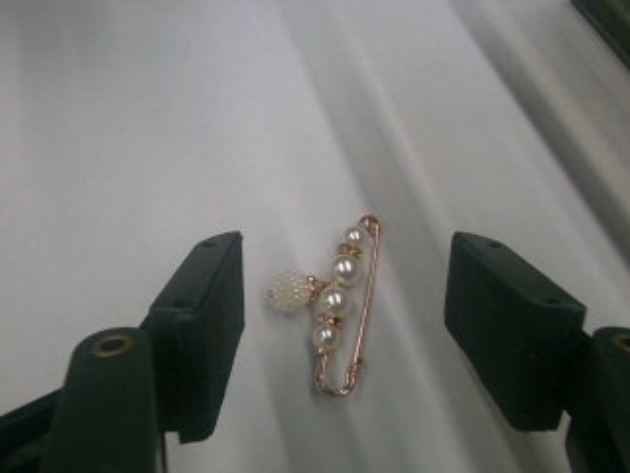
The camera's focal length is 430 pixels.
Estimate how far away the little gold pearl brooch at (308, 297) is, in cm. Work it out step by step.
Real span ~ 3.1 cm
Edge pixels: (268, 291), (369, 308)
Span in the image = sqrt((369 - 268)**2 + (308 - 291)**2) = 102 px
Depth = focal length * real span / span in the image = 430 * 3.1 / 102 = 13.1 cm
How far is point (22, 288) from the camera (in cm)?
13.4
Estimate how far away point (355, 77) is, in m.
0.170
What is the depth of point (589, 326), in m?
0.128
